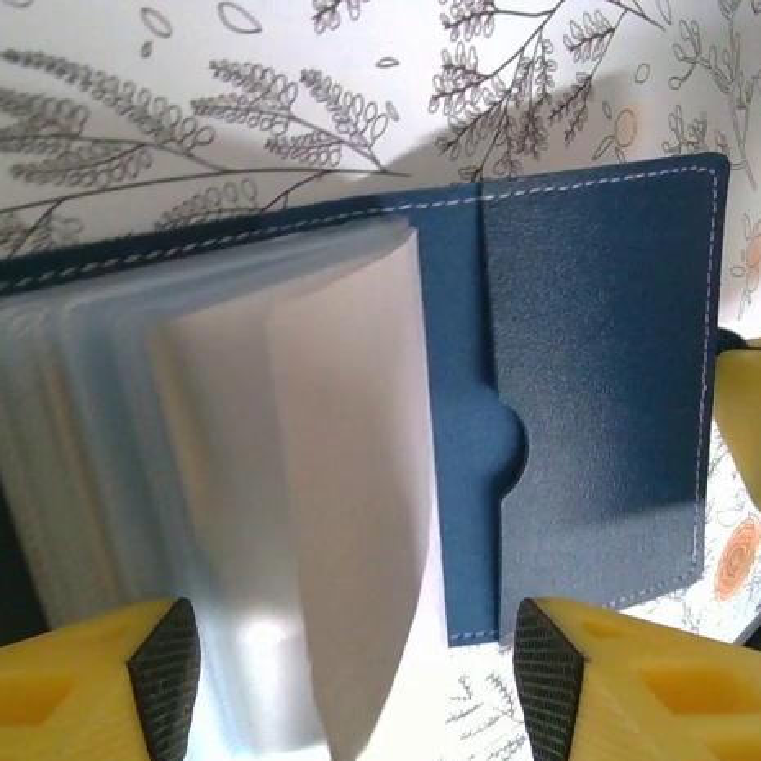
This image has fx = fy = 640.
claw tip to the card holder @ <571, 282> distance ... 3 inches.
